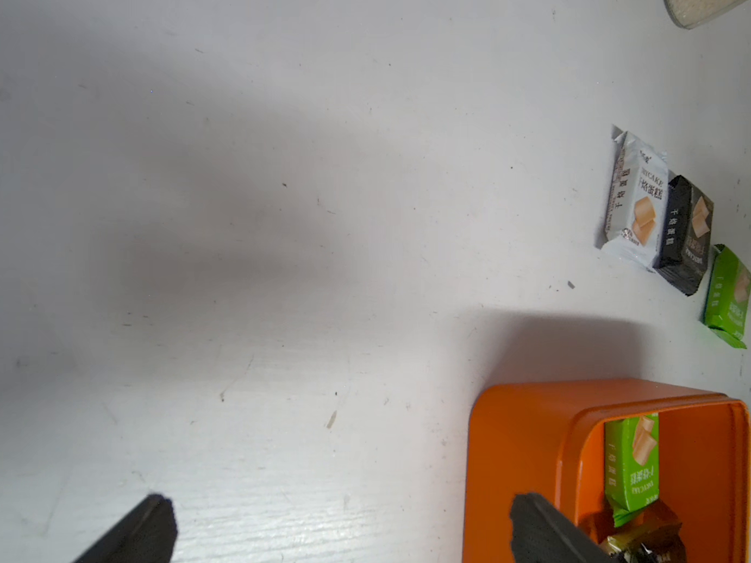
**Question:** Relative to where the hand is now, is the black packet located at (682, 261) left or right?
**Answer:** Right, that's it.

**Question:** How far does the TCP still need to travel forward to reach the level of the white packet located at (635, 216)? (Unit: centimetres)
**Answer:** 19.0 centimetres more.

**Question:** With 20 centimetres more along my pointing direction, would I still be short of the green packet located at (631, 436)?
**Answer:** no

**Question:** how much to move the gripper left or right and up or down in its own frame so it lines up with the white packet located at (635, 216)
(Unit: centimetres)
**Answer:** It's 20.2 centimetres right and 2.3 centimetres up.

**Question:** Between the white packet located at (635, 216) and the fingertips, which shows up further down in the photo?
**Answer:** In the photo, the fingertips appear further down.

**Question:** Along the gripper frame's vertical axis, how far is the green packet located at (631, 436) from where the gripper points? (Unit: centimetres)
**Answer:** Move 9.8 centimetres down.

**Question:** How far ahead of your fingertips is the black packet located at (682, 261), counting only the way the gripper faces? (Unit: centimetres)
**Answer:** Roughly 20.4 centimetres ahead of the tips.

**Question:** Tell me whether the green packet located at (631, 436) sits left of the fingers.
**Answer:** no

